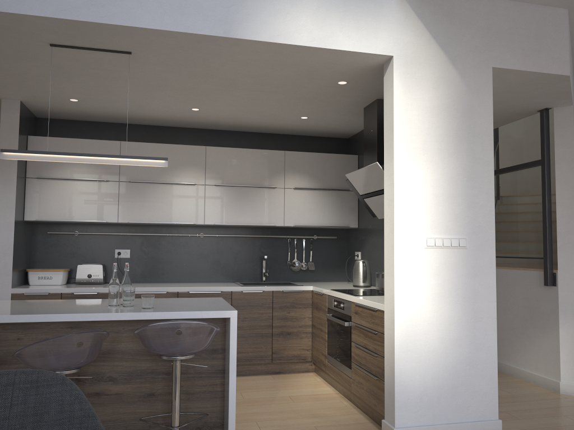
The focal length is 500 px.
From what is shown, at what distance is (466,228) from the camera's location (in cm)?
334

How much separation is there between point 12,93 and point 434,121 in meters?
3.44

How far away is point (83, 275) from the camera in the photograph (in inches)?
189

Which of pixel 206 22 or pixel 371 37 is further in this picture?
pixel 371 37

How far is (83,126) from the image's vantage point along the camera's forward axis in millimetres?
5064

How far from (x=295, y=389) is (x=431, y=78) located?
109 inches

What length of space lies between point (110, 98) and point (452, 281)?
3164 mm

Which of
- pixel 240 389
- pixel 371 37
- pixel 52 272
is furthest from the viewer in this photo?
pixel 52 272

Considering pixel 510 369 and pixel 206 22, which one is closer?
pixel 206 22

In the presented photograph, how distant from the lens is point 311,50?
3218 millimetres

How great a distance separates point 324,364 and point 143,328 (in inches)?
89.4

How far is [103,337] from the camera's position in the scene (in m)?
2.69

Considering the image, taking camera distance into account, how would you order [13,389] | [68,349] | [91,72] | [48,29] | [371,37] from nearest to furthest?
[13,389]
[68,349]
[48,29]
[371,37]
[91,72]

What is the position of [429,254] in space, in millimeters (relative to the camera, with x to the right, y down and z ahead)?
(936, 259, 3261)

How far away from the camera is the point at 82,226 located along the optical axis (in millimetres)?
5003

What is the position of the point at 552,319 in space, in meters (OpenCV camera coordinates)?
(2.34, 0.92, 4.38)

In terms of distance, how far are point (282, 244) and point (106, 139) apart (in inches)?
84.8

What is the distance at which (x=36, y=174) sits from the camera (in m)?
4.63

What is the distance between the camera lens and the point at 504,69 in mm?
3520

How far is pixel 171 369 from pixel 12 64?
7.90 ft

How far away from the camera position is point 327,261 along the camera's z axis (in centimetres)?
560

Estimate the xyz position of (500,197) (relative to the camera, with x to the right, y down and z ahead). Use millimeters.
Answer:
(2172, -174, 5050)

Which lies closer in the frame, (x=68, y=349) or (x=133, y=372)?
(x=68, y=349)
